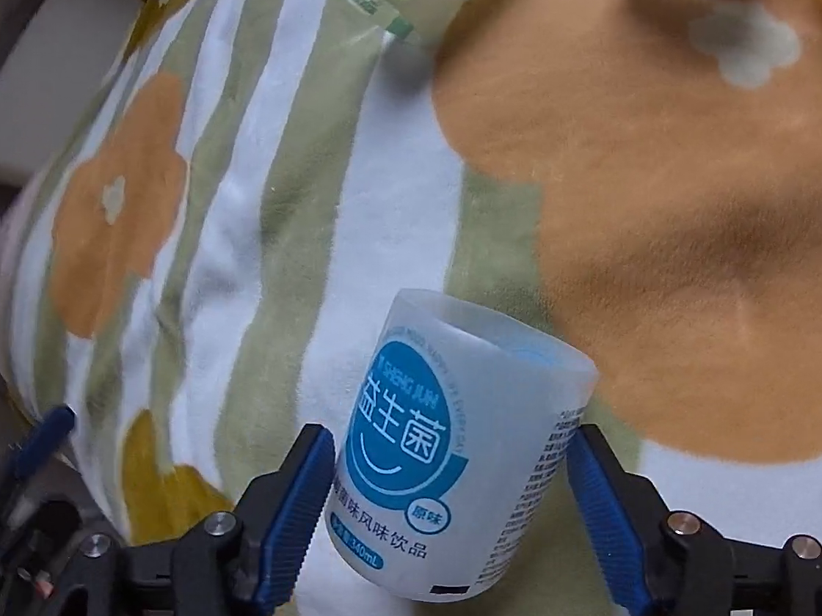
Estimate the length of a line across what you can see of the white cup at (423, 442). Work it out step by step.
Physical span: about 4.8 cm
Edge pixels: (353, 412), (543, 495)
Span in pixels = sqrt((543 - 353)^2 + (495 - 412)^2) = 207 px
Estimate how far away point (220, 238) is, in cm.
27.6
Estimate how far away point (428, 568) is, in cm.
9.3
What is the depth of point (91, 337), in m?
0.360
